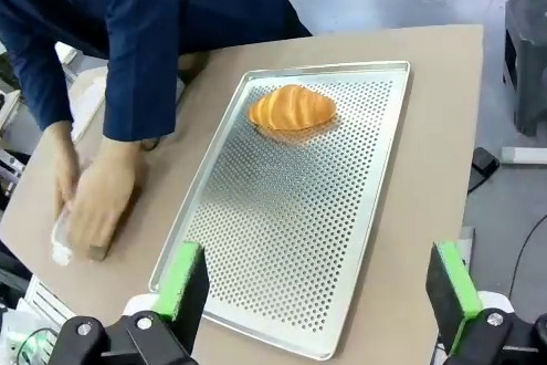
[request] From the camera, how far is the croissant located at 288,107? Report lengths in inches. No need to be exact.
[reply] Roughly 22 inches from the viewpoint.
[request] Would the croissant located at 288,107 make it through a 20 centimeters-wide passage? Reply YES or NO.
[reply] YES
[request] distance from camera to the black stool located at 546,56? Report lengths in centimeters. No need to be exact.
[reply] 106 centimeters, roughly.
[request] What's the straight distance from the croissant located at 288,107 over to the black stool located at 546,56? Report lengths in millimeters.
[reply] Around 905 millimeters.
